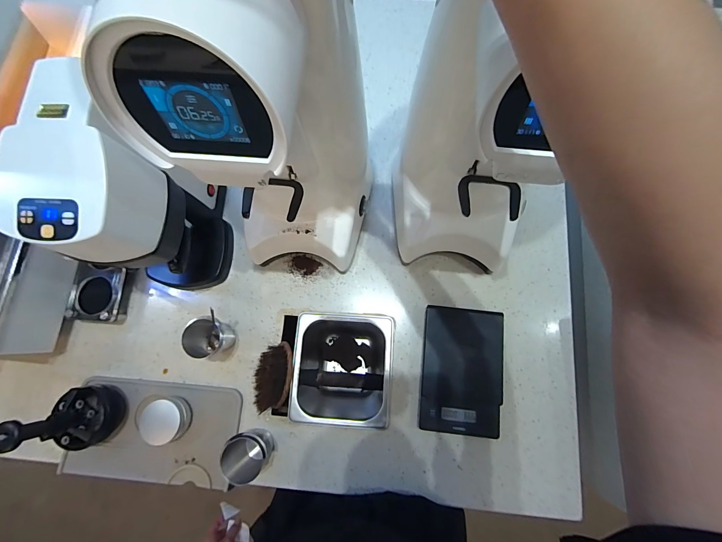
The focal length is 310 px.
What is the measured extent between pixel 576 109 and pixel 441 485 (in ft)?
1.703

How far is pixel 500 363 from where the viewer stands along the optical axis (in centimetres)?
46.9

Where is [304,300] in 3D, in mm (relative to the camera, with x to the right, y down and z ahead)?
(-98, 50, 532)

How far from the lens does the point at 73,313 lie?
0.499 m

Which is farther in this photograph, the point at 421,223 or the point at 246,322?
the point at 246,322

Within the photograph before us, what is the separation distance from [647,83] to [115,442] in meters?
0.694

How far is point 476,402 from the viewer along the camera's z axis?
0.474m

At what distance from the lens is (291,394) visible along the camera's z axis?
0.496 m

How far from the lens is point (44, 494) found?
46.12 inches

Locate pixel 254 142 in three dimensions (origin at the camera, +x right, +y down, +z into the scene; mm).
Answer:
(-78, -94, 228)

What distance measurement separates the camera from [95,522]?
45.01 inches

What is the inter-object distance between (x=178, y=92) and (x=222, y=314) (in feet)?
1.321

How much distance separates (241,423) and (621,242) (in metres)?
0.532

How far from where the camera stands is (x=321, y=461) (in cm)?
47.5

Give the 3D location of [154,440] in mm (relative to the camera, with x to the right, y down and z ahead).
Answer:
(-302, 249, 455)

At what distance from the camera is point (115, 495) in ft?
3.751

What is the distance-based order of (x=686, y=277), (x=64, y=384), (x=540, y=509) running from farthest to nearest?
(x=64, y=384) > (x=540, y=509) > (x=686, y=277)

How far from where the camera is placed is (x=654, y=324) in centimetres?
13.2

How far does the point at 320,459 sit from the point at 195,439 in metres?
0.199

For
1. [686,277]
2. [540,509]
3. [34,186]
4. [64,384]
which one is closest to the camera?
[686,277]

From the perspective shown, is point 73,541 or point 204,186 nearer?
point 204,186

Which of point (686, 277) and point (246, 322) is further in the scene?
point (246, 322)

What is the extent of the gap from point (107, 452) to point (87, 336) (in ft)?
0.621
